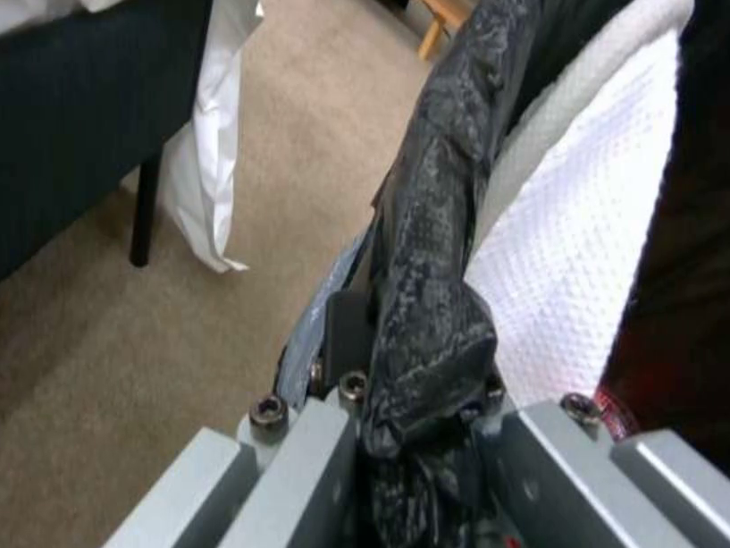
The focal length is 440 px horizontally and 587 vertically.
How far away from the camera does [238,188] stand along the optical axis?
0.807 meters

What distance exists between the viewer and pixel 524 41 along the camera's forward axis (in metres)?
0.110

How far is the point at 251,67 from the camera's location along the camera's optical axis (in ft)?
3.412

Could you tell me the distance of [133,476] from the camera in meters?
0.488

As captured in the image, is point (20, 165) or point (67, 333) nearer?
point (20, 165)

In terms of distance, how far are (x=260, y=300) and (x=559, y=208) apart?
0.611 meters

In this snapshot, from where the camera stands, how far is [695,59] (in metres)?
0.159

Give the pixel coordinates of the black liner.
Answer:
(429,320)

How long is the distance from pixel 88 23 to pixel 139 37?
0.216 feet

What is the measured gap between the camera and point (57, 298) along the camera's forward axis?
0.548m

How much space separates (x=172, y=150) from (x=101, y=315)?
189 millimetres

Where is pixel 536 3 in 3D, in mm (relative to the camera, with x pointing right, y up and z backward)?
(43, 51, -110)

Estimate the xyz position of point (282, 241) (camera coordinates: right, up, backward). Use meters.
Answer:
(-0.148, 0.044, -0.790)

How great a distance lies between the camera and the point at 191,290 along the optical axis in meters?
0.648

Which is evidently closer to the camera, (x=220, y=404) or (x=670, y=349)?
(x=670, y=349)

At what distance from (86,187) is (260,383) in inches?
12.03

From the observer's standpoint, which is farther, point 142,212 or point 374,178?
point 374,178

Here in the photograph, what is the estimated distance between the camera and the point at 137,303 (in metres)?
0.598
